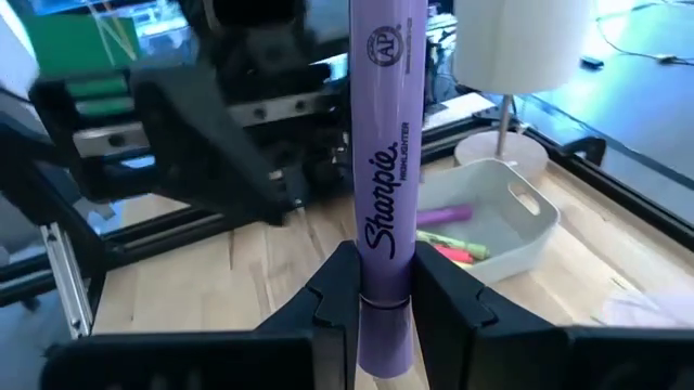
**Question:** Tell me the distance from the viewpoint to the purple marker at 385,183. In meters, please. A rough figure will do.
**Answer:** ~0.08 meters.

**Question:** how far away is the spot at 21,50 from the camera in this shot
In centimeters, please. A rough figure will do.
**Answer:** ~252 centimeters.

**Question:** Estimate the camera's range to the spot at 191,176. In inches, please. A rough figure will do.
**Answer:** ~6 inches.

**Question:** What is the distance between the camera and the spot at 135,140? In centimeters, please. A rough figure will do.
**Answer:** ~15 centimeters.

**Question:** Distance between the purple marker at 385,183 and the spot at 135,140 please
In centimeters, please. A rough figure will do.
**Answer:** ~12 centimeters.

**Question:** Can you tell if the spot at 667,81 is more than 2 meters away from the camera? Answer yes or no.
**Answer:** Yes.

